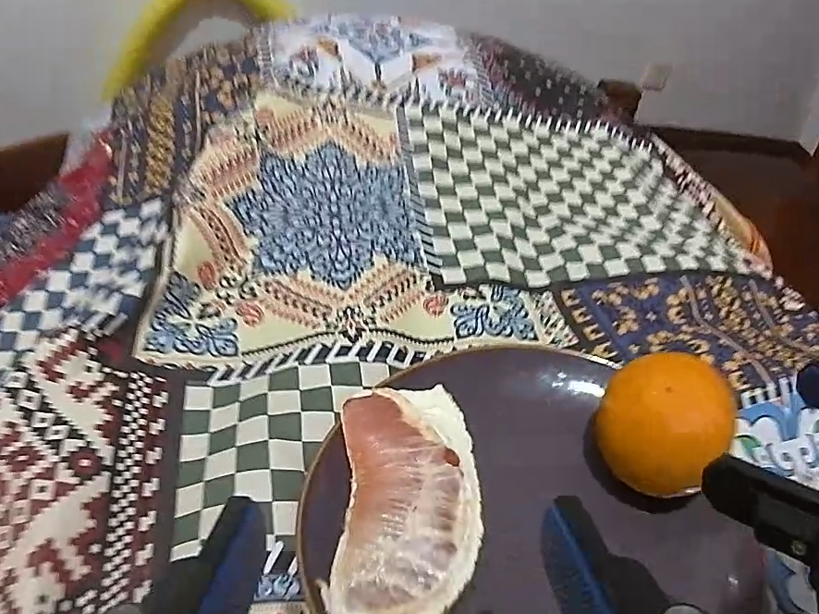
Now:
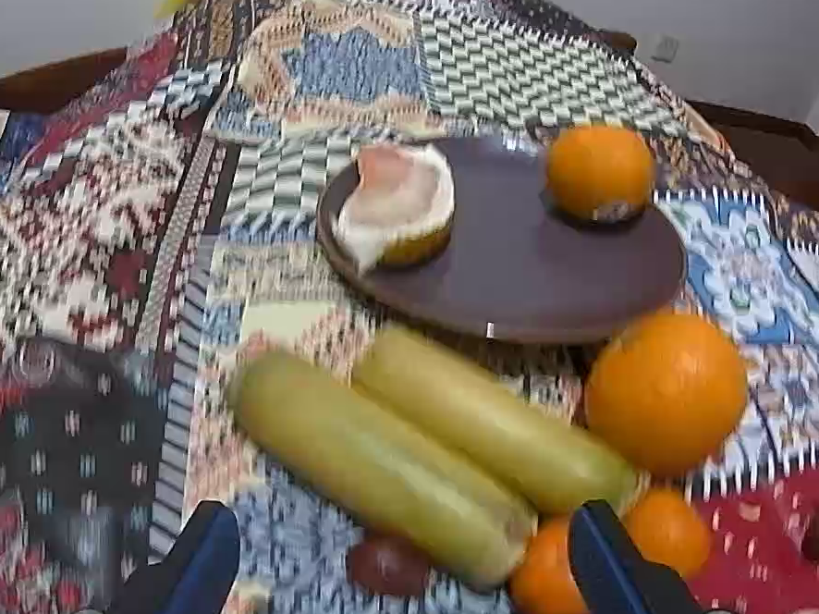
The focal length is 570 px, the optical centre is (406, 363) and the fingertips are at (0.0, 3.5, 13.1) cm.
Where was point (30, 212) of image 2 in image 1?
out of view
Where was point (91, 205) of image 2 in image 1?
[3, 535]
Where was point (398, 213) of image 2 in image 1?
[410, 577]
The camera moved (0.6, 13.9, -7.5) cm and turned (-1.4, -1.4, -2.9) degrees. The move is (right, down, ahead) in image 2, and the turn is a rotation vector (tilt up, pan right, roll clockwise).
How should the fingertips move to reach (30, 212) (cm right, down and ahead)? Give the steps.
In image 1: out of view, so can't triangulate
Estimated depth ≈ 25.5 cm
Right of the camera ≈ -20.7 cm
Down from the camera ≈ -8.3 cm
From the fingertips = (right, down, depth) − fingertips = (-20.7, -8.3, 25.5) − (0.0, 3.5, 13.1) = (-20.7, -11.8, 12.4) cm
Between the fingers? no
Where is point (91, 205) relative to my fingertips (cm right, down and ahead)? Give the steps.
In image 1: (3, 535)
Lens distortion: too large to triangulate
Estimated depth ≈ 26.0 cm
Right of the camera ≈ -16.7 cm
Down from the camera ≈ -8.4 cm
From the fingertips = (right, down, depth) − fingertips = (-16.7, -8.4, 26.0) − (0.0, 3.5, 13.1) = (-16.7, -11.9, 12.9) cm
Between the fingers? no
